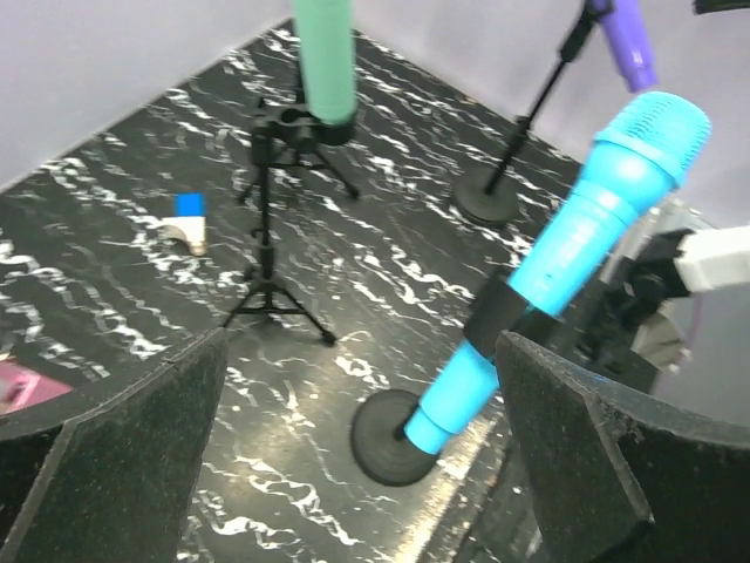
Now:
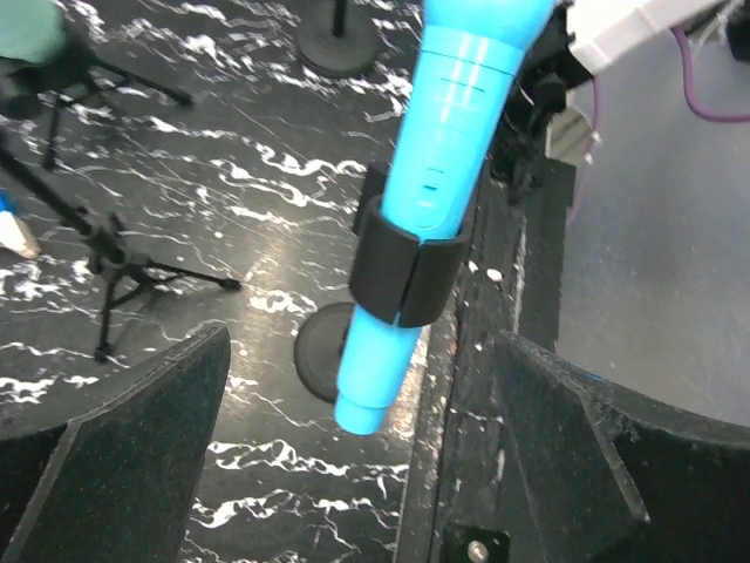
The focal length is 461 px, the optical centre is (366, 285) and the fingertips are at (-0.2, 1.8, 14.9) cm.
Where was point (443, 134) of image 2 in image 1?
[570, 245]
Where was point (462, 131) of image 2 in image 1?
[584, 248]
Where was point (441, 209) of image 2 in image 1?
[552, 294]
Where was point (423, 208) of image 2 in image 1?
[539, 287]
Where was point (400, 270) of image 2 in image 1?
[505, 322]
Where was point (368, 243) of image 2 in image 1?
[491, 297]
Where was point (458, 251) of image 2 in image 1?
[552, 328]
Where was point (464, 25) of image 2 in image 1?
[606, 185]
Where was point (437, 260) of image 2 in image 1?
[535, 326]
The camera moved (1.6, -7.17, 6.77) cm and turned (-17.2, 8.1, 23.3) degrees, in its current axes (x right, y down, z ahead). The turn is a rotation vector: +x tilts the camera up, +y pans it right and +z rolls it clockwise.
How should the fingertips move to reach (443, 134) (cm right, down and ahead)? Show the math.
Same point in image 1: (570, 245)
Lens distortion: small
Without the rotation = (570, 245) rotated by (17.2, -8.1, -23.3) degrees = (451, 35)
Disparity in y = 35 - 134 = -99 px
Pixels from centre = 35 - 285 = -250 px
Depth = (focal length * move down - pixels from centre * move ahead) / disparity = (461 * (-7.17) - (-250) * 6.77) / (-99) = (-3305.37 - (-1692.5)) / (-99) = -1612.87 / (-99) = 16.3 cm
Right of the camera = (x - centre x) * depth / focal length = (443 - 366) * 16.3 / 461 = 2.7 cm
Down from the camera = (y - centre y) * depth / focal length = (134 - 285) * 16.3 / 461 = -5.3 cm
From the fingertips = (right, down, depth) - fingertips = (2.7, -5.3, 16.3) - (-0.2, 1.8, 14.9) = (2.9, -7.1, 1.4) cm
Would closing now pinch that exact spot? no
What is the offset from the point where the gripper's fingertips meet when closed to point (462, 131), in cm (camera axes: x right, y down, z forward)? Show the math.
Same point in image 1: (584, 248)
Lens distortion: small
Without the rotation = (584, 248) rotated by (17.2, -8.1, -23.3) degrees = (465, 33)
Disparity in y = 33 - 131 = -98 px
Pixels from centre = 33 - 285 = -252 px
Depth = (focal length * move down - pixels from centre * move ahead) / disparity = (461 * (-7.17) - (-252) * 6.77) / (-98) = (-3305.37 - (-1706.04)) / (-98) = -1599.33 / (-98) = 16.3 cm
Right of the camera = (x - centre x) * depth / focal length = (462 - 366) * 16.3 / 461 = 3.4 cm
Down from the camera = (y - centre y) * depth / focal length = (131 - 285) * 16.3 / 461 = -5.4 cm
From the fingertips = (right, down, depth) - fingertips = (3.4, -5.4, 16.3) - (-0.2, 1.8, 14.9) = (3.6, -7.2, 1.4) cm
Would closing now pinch that exact spot? no
